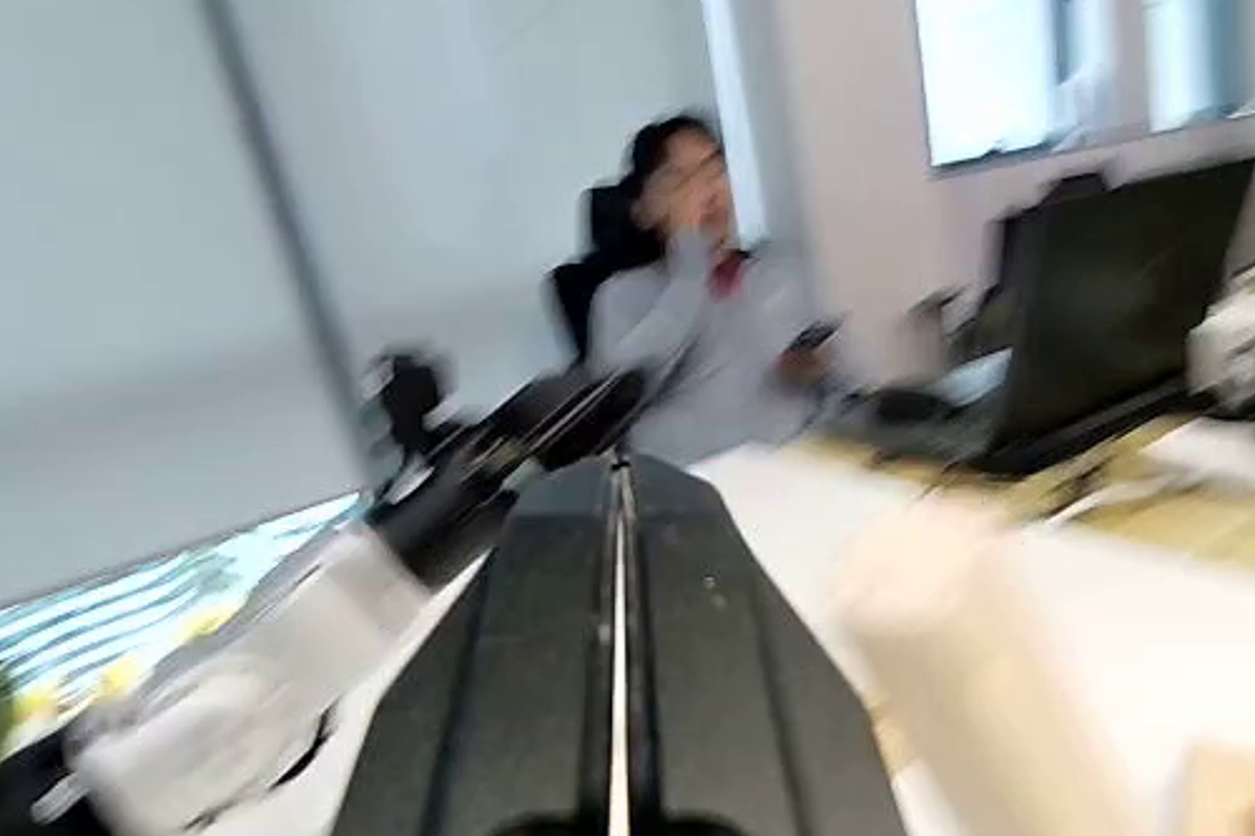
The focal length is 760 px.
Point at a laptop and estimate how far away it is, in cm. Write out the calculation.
Location: (1125, 264)
Endpoints: (971, 465), (1225, 163)
Apparent span = √((1225 - 971)² + (465 - 163)²) = 395 px
Physical span ≈ 34.6 cm
Distance = focal length × physical span / apparent span = 760 × 34.6 / 395 = 66.6 cm
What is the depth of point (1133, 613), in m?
0.461
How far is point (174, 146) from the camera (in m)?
1.418
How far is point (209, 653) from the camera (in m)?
0.288
